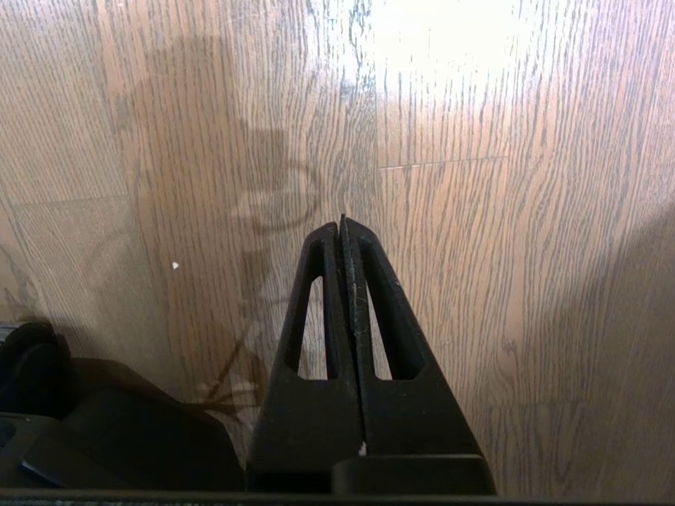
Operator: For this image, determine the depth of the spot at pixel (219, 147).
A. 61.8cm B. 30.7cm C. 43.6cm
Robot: C.
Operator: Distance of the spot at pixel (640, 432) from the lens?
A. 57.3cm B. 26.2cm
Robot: A.
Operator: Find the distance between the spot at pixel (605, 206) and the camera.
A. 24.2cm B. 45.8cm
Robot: B.
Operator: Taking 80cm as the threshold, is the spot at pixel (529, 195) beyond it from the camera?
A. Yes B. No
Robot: B.
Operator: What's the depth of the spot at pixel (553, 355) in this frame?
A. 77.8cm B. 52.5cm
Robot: B.
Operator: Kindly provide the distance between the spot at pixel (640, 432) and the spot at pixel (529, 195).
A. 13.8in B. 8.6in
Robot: A.
